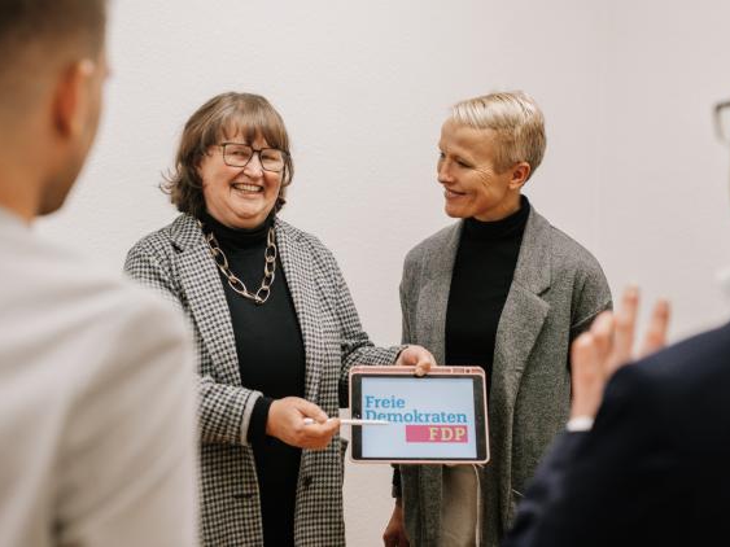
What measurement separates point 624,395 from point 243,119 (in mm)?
1475

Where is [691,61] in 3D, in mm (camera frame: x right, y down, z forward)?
(1126, -731, 2999)

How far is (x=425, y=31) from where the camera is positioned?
301 cm

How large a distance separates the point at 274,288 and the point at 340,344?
212 mm

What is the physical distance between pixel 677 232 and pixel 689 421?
96.6 inches

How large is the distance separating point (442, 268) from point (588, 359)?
1348 mm

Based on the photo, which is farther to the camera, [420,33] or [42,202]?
[420,33]

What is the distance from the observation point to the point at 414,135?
2.98 metres

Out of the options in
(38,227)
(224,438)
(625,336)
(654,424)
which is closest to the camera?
(654,424)

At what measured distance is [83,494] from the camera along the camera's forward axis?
0.70 metres

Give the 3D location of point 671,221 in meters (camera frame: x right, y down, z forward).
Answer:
(1.07, -0.18, 3.06)

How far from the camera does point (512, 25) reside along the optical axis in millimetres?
3181

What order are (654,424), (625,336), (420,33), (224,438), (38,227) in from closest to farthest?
(654,424)
(625,336)
(224,438)
(38,227)
(420,33)

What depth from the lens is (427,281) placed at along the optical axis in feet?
7.37

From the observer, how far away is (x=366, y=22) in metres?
2.89

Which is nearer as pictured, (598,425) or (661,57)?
(598,425)

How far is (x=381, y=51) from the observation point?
292 centimetres

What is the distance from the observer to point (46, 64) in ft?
2.47

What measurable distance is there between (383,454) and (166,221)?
42.0 inches

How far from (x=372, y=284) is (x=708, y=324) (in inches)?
43.1

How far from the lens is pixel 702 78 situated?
2.94 m

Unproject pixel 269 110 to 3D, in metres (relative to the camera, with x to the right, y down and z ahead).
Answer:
(-0.23, -0.39, 2.10)

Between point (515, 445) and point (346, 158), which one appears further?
point (346, 158)
